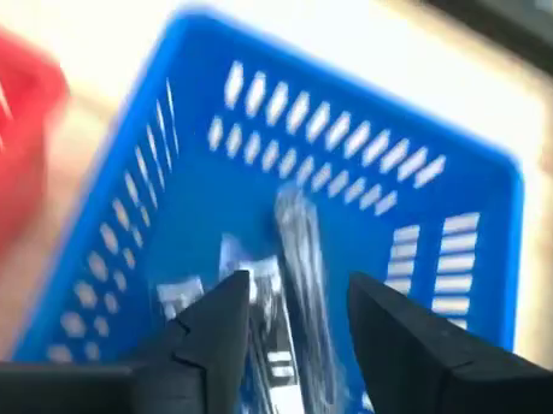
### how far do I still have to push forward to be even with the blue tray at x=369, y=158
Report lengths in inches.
1.4 inches

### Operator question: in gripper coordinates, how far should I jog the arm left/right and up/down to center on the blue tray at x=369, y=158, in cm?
Right: 2.3 centimeters, up: 2.9 centimeters

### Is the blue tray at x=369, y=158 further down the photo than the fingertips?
No

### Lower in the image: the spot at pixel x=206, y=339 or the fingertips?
The spot at pixel x=206, y=339

